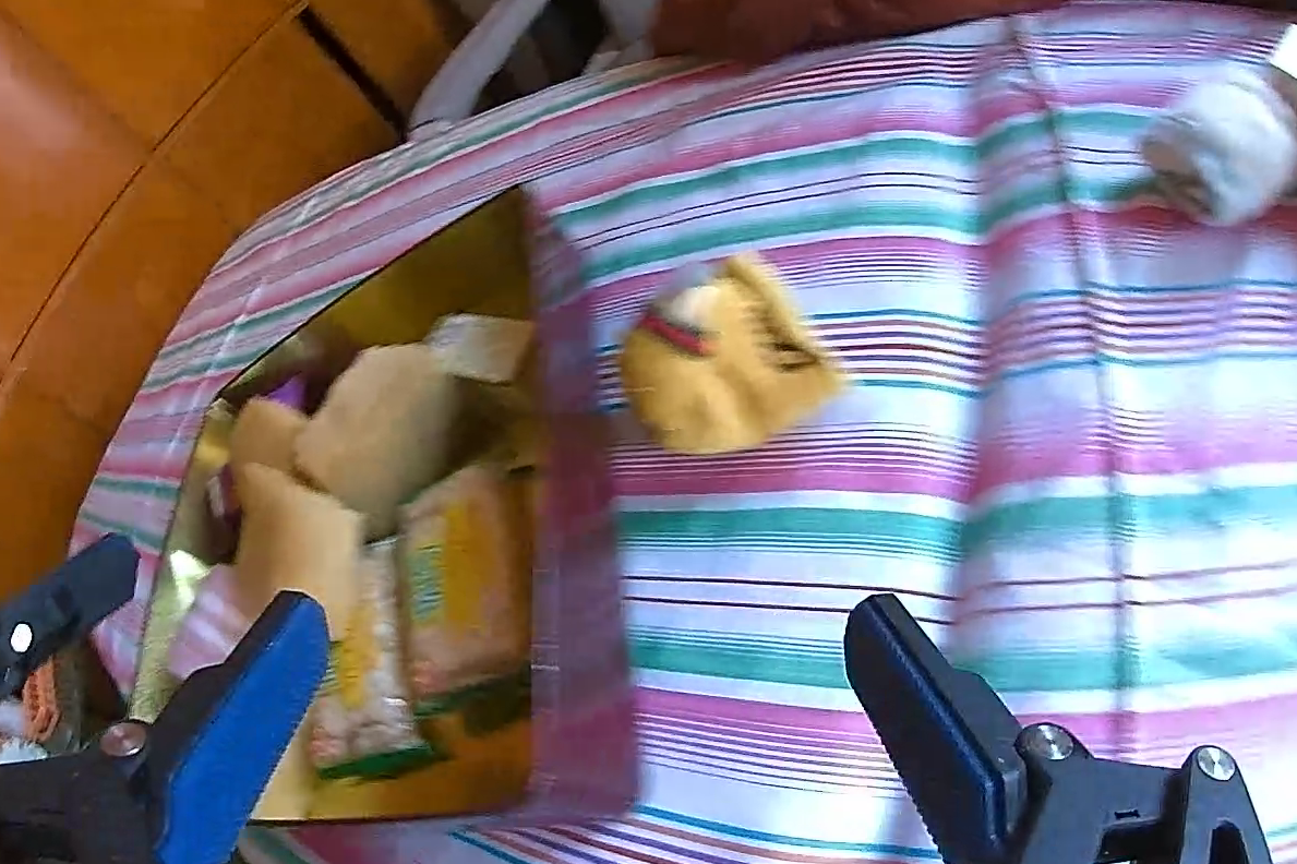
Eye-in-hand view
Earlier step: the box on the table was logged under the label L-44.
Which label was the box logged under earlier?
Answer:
The box was logged under the label L-44.
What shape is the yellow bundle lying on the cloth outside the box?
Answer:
It is a lumpy, folded bundle that is rounded at one end and more angular at the other.
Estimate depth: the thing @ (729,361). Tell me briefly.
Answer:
Somewhere near 20cm.
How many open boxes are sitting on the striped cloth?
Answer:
Just one.
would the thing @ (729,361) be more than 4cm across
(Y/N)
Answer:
Y
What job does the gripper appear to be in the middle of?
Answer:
It seems to be sorting or packing small soft items using an open box on a table.
